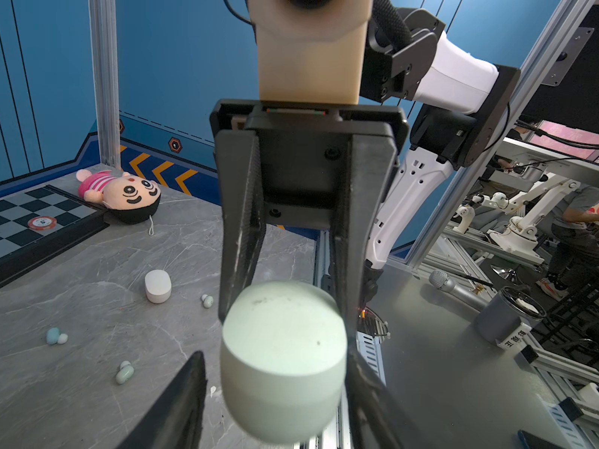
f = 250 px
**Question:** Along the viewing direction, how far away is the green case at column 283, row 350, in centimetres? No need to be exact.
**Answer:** Around 7 cm.

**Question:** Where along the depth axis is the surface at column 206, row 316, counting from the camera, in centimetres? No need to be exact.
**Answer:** Approximately 43 cm.

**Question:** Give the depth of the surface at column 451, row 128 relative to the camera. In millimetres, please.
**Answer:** The surface at column 451, row 128 sits about 378 mm away.

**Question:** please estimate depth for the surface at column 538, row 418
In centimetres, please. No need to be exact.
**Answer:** Estimated at 51 cm.

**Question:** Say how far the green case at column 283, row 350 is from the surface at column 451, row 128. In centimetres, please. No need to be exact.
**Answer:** Roughly 41 cm in a straight line.

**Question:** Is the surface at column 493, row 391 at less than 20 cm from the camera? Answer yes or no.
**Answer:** No

